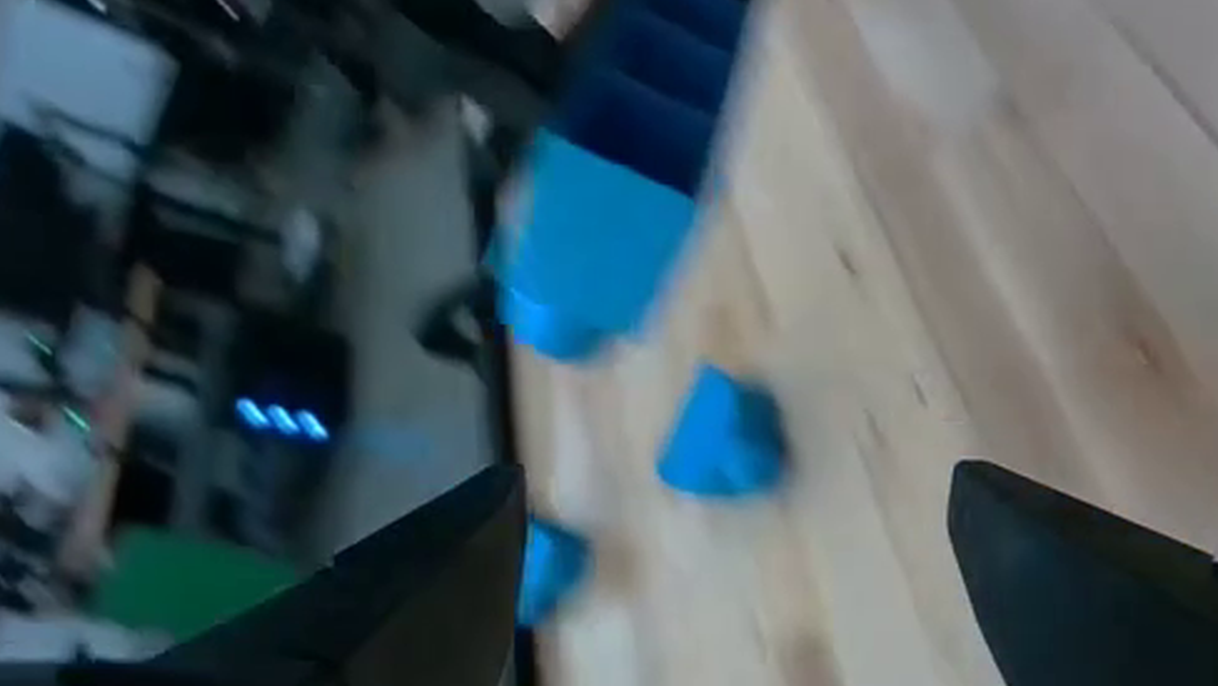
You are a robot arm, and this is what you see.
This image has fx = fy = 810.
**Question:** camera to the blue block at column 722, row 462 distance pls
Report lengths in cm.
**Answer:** 39.0 cm

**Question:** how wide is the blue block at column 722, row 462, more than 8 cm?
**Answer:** no

